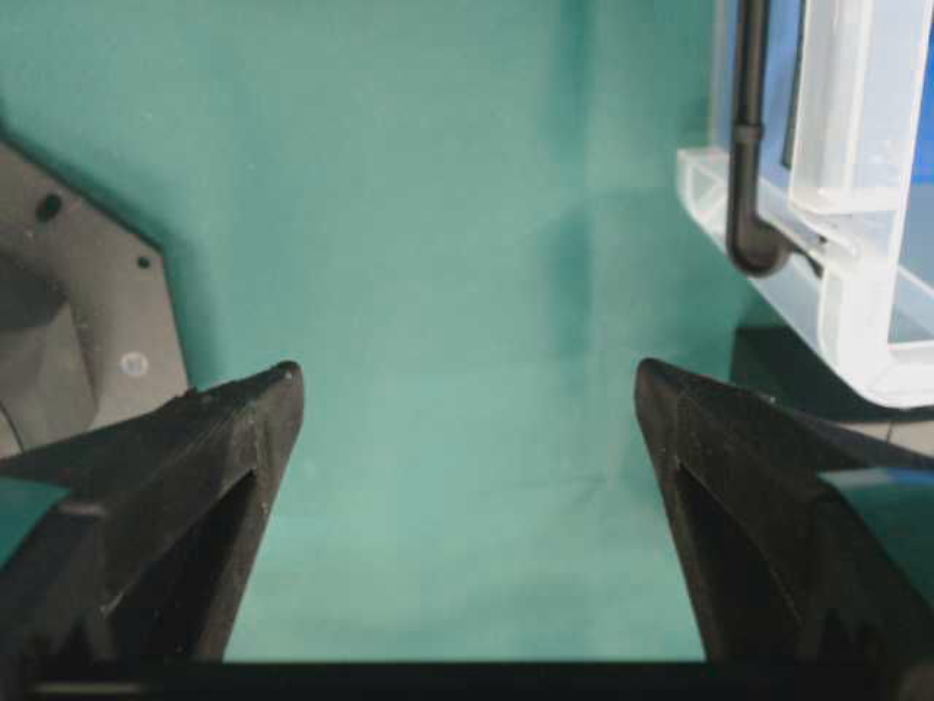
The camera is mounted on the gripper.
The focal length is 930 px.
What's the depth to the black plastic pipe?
Around 0.300 m.
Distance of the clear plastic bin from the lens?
Around 0.232 m.
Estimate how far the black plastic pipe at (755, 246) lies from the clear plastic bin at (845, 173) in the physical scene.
Around 0.068 m.
